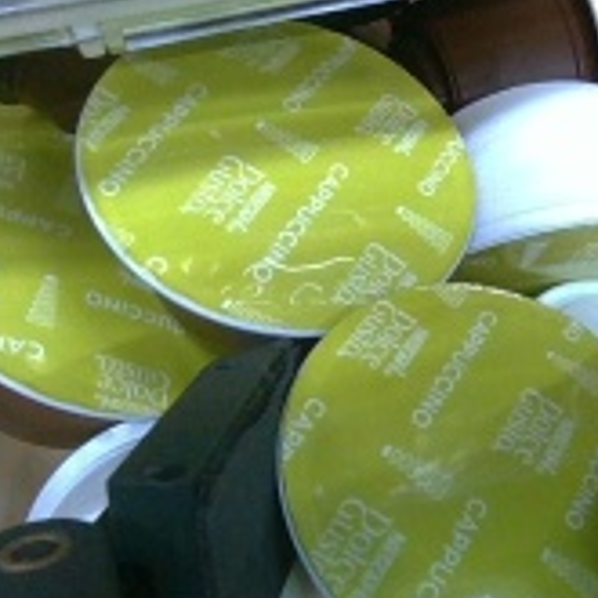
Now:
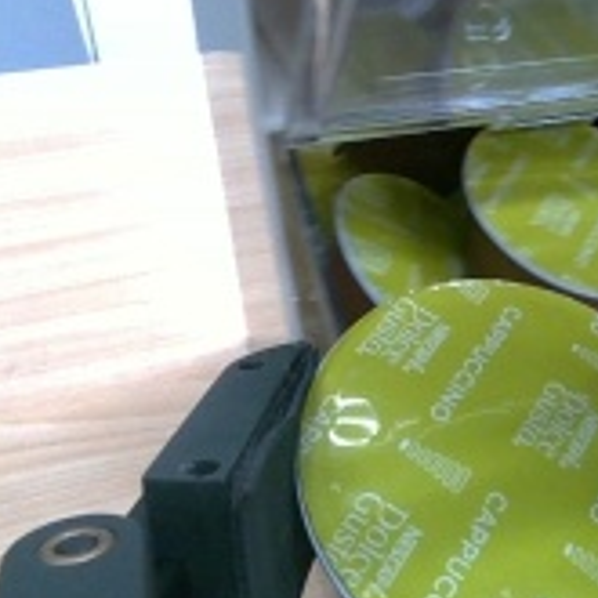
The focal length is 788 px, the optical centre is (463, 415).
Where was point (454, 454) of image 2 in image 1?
moved
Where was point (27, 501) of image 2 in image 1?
out of view
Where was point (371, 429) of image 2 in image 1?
moved
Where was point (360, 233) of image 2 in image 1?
out of view
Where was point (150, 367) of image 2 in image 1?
out of view
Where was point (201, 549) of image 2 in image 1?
on the gripper
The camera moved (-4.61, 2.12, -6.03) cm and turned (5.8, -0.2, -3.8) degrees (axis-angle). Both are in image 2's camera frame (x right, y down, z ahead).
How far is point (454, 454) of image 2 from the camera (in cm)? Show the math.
In image 1: it moved, so can't triangulate
Depth ≈ 9.0 cm
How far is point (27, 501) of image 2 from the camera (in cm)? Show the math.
In image 1: out of view, so can't triangulate
Depth ≈ 23.1 cm
